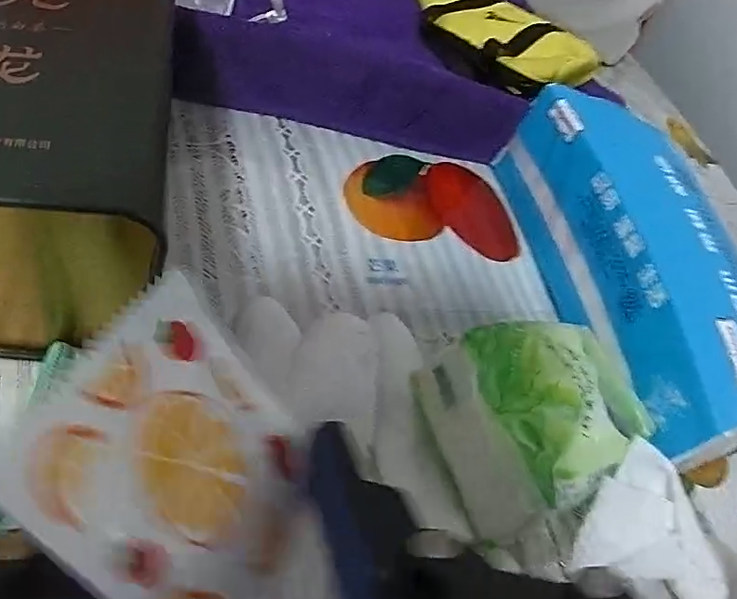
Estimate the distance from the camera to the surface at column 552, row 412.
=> 14.9 centimetres
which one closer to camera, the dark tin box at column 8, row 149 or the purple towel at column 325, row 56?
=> the dark tin box
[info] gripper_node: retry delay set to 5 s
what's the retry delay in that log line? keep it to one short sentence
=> the retry delay is 5 s.
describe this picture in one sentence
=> a cluttered surface seen close up, with a fruit-printed packet, a green pack with white tissue by it, a blue box-like item, a big dark item with a gold-coloured side, a purple cloth and a yellow and black item.
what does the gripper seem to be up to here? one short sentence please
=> it seems to be picking up or moving one of the items on the cluttered surface.
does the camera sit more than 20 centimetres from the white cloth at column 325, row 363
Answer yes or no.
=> no
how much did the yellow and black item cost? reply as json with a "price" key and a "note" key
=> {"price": null, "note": "can't tell the price from the photo"}
